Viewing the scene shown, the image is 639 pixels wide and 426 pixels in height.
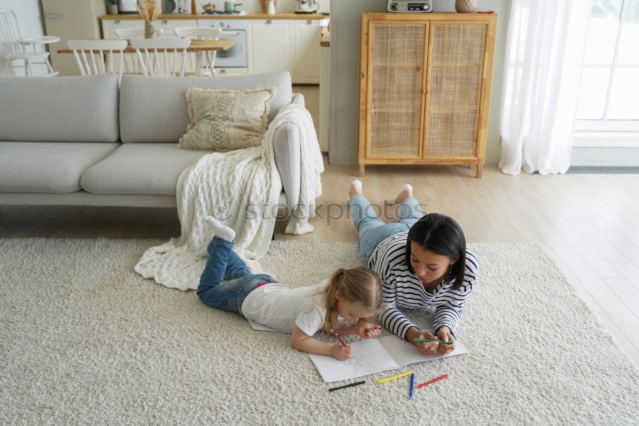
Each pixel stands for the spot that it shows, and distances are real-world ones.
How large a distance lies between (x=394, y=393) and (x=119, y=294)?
1.22 m

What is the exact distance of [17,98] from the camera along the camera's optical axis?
3.15 meters

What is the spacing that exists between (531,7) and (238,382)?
3.05 metres

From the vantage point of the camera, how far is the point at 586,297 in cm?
232

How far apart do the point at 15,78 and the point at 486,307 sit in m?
2.82

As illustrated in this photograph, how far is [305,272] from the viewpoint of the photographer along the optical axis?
2498 millimetres

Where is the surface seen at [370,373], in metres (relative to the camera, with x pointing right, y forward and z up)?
(0.17, 1.84, -0.52)

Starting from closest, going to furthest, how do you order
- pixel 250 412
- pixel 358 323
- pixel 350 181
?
pixel 250 412 < pixel 358 323 < pixel 350 181

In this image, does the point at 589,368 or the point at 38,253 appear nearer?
the point at 589,368

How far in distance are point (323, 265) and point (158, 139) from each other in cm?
130

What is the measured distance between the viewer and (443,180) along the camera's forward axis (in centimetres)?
377

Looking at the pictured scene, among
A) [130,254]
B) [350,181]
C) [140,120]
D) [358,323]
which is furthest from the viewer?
[350,181]

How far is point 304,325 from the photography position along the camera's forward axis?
1902mm

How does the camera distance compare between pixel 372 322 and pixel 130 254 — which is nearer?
pixel 372 322

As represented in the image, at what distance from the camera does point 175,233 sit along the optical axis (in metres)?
2.93

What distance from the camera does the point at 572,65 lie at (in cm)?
365

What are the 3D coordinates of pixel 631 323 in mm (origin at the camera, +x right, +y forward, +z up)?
(1180, 2139, -418)

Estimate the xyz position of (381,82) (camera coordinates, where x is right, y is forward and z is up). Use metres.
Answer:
(0.40, 3.65, 0.84)

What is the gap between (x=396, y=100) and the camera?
12.1ft

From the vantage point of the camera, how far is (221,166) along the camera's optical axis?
2758mm

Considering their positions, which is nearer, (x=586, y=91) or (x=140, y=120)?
(x=140, y=120)

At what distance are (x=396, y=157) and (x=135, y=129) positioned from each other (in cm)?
166

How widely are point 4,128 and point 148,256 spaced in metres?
1.30
